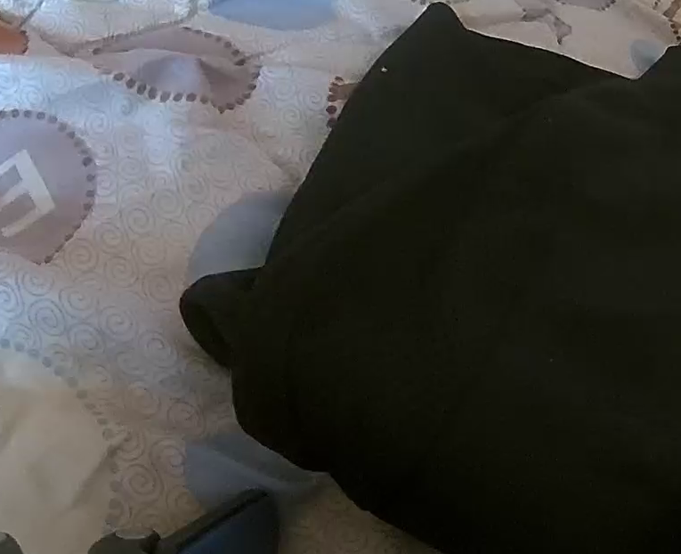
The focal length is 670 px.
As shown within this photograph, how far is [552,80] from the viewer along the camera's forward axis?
26.5 cm

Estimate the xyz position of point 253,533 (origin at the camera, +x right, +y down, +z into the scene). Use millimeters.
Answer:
(-19, 51, 127)

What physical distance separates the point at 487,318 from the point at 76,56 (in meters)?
0.170

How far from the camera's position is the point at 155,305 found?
0.170 meters

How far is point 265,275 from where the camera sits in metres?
0.164

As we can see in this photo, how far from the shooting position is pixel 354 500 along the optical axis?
5.94 inches

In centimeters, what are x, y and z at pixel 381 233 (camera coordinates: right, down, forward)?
(1.1, -1.2, 17.9)

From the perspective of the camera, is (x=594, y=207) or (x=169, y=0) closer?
(x=594, y=207)

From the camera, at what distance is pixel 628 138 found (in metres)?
0.243

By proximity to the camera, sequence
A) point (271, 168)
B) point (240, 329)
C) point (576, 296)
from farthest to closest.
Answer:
point (271, 168) > point (576, 296) > point (240, 329)

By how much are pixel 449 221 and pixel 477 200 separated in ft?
0.047

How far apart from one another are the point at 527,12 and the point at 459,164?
175mm

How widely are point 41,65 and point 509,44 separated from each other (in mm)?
193

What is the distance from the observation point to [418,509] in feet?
0.477

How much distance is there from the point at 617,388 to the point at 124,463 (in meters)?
0.128

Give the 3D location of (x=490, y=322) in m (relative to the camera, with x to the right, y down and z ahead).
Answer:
(0.039, 0.012, 0.169)

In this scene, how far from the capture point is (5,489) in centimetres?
13.4

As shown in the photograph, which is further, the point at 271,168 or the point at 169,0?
the point at 169,0

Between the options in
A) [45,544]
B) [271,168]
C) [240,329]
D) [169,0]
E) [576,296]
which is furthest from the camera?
[169,0]

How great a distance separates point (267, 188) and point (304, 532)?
10.2 centimetres

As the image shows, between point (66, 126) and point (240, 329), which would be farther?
point (66, 126)

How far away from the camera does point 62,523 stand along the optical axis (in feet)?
0.437

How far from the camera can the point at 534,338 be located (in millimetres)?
169
